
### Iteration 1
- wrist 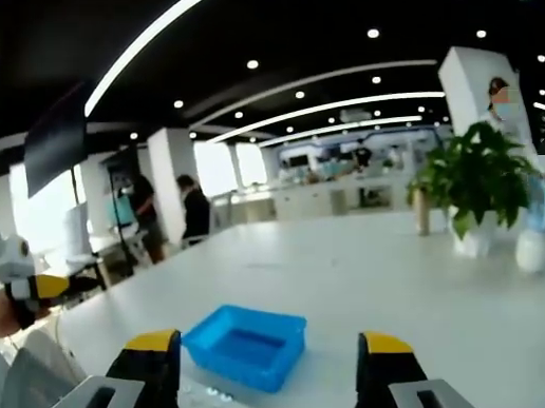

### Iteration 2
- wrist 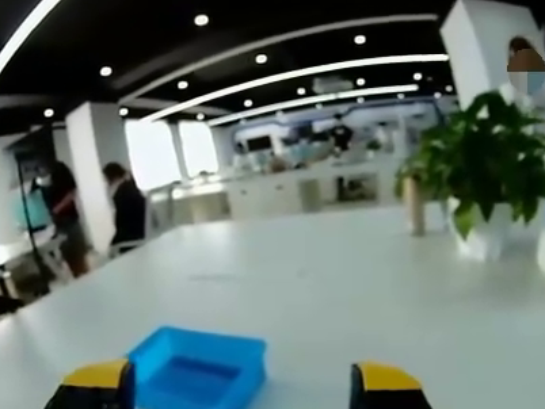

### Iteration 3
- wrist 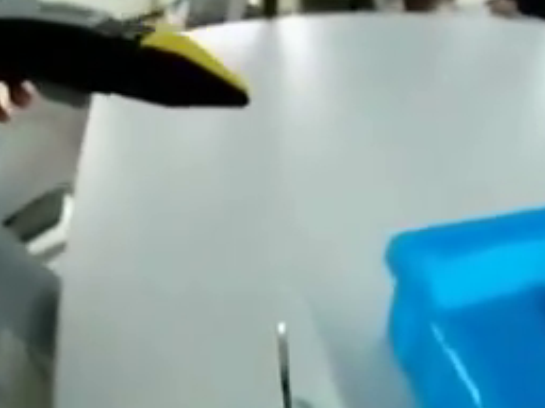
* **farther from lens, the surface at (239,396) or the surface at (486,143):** the surface at (486,143)
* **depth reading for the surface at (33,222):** 0.9 meters
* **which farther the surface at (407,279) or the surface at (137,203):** the surface at (137,203)
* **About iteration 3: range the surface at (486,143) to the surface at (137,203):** 0.3 meters
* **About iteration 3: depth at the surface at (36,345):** 0.2 meters
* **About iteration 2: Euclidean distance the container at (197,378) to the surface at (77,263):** 2.5 meters
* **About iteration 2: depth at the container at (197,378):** 0.3 meters
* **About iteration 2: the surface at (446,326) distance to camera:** 0.3 meters
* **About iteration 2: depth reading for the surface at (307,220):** 1.1 meters
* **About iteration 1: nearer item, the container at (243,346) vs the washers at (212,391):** the washers
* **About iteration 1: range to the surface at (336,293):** 0.4 meters
